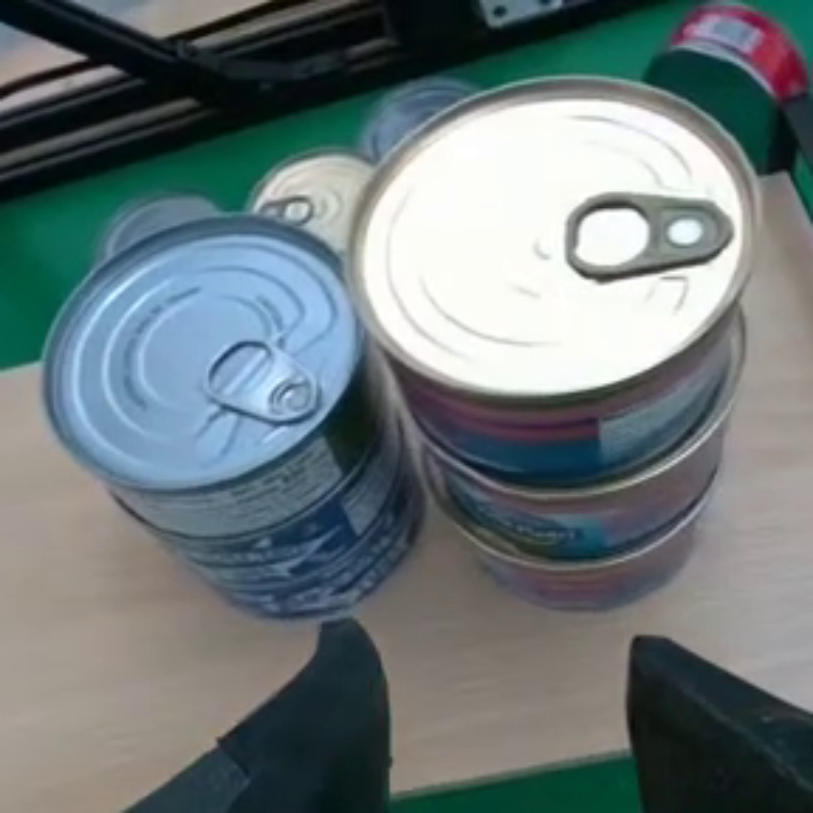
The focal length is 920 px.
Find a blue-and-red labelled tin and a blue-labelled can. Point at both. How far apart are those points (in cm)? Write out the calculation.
Blue-and-red labelled tin: pixel (560, 523), depth ≈ 22.6 cm
Blue-labelled can: pixel (215, 405), depth ≈ 22.8 cm
Difference in the image plane ≈ 9.0 cm
Depth difference = 22.8 − 22.6 = 0.2 cm
Straight-line distance = √(difference in the image plane² + depth difference²) = √(9.0² + 0.2²) = 9.0 cm
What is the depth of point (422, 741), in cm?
27.5
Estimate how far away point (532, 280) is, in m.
0.19
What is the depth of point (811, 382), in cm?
30.0
